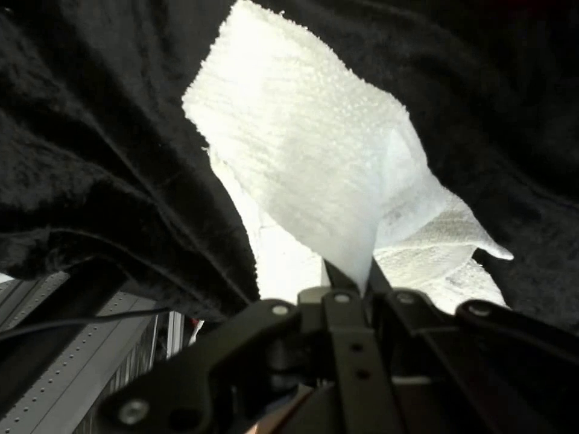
Camera-wise, the white cloth at x=303, y=138 or the surface at x=545, y=144, which is closer? Return JSON. -> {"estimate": "white cloth at x=303, y=138"}
How far from the camera would you say the surface at x=556, y=122 is? Report lengths in cm. Return JSON. -> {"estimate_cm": 24.7}
What distance separates the white cloth at x=303, y=138 from the surface at x=556, y=122? Report lengths in cm. Return JSON. -> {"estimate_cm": 16.4}
